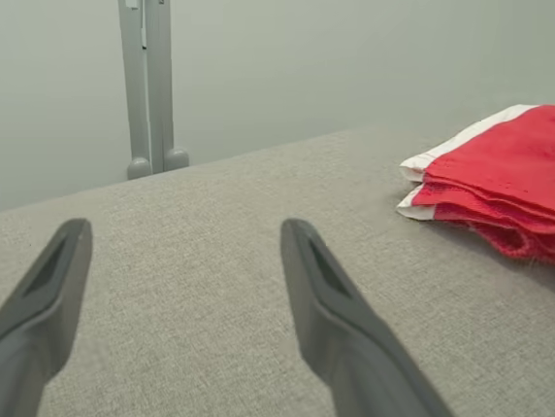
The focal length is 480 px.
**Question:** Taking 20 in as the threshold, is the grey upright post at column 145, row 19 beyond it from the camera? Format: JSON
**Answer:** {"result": true}

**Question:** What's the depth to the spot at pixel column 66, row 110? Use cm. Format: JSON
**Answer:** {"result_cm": 63.4}

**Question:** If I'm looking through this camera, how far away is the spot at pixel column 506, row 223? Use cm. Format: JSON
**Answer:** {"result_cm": 32.5}

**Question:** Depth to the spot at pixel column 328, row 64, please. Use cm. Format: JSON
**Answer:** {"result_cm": 89.4}

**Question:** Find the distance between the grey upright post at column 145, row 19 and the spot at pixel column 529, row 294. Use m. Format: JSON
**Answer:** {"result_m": 0.577}

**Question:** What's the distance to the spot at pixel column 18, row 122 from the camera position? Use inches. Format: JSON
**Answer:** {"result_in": 23.5}

